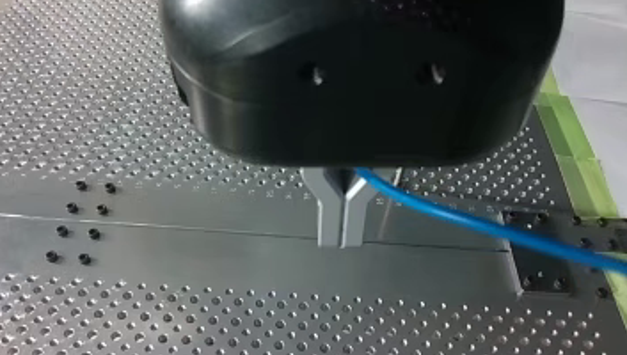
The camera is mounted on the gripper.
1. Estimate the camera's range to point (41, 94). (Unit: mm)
Somewhere near 657 millimeters.
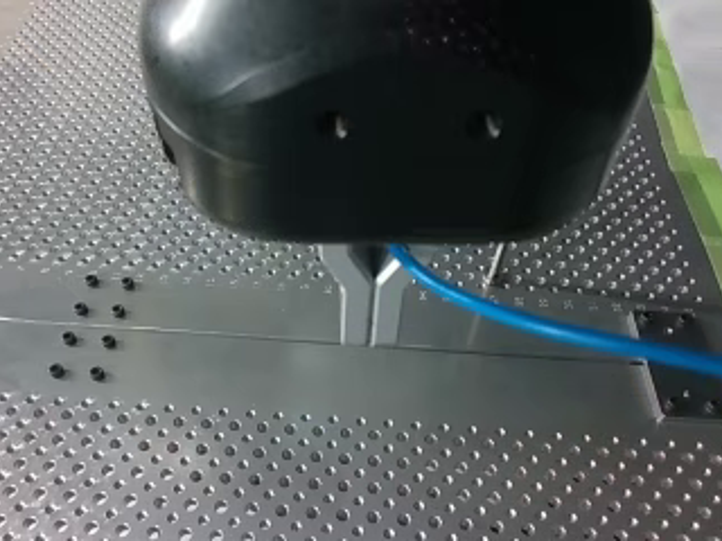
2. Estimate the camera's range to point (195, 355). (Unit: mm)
Somewhere near 521 millimeters.
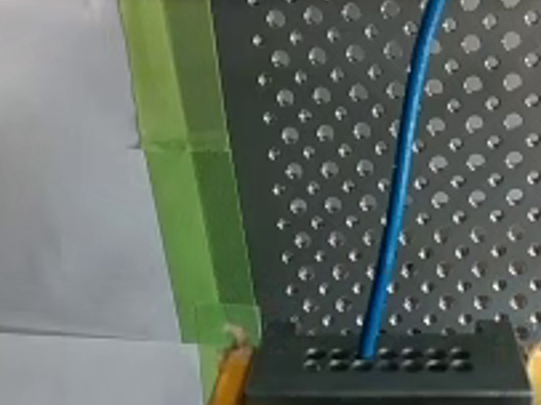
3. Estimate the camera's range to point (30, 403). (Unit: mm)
Somewhere near 547 millimeters.
